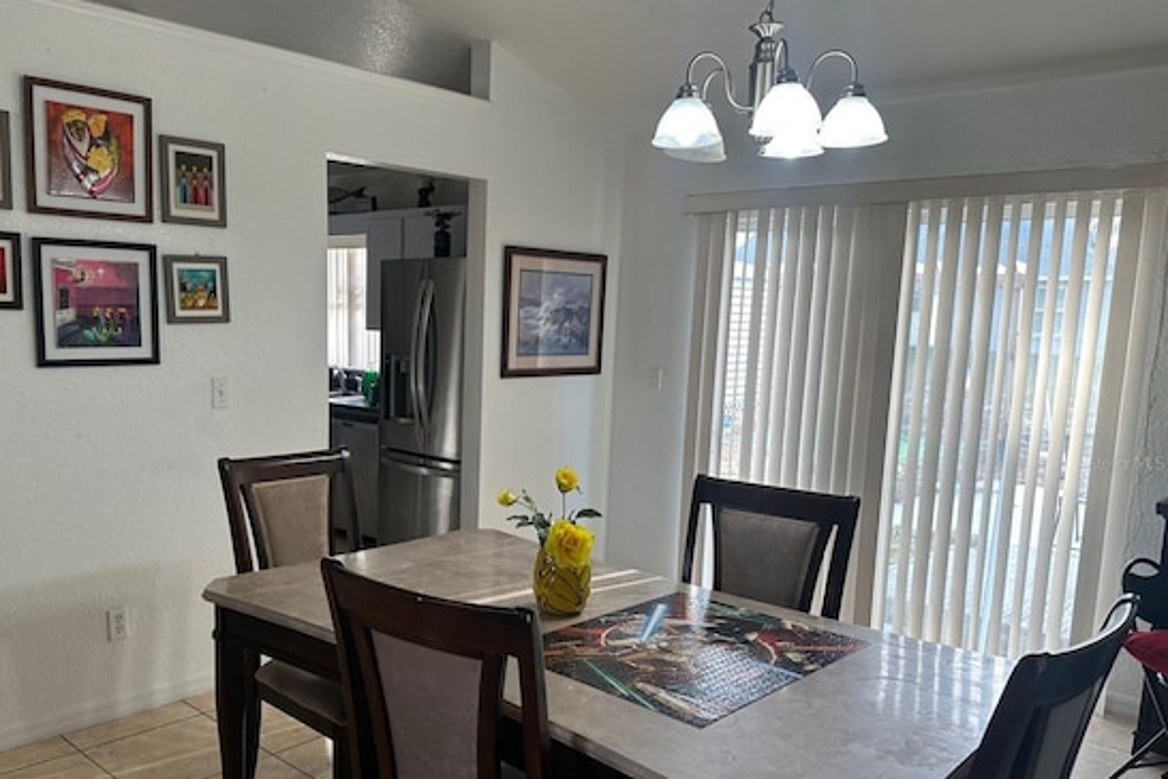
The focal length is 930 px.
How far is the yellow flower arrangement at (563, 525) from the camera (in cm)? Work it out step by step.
Endpoints: (498, 494), (588, 563)
Physical size: about 26.0 cm
Apparent size = sqrt((588 - 498)^2 + (563 - 494)^2) = 113 px
Depth = focal length * physical size / apparent size = 930 * 26.0 / 113 = 214.0 cm
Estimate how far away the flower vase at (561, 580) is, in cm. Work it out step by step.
Endpoints: (545, 547), (545, 618)
Physical size: about 16.4 cm
Apparent size = 618 - 547 = 71 px
Depth = focal length * physical size / apparent size = 930 * 16.4 / 71 = 214.8 cm
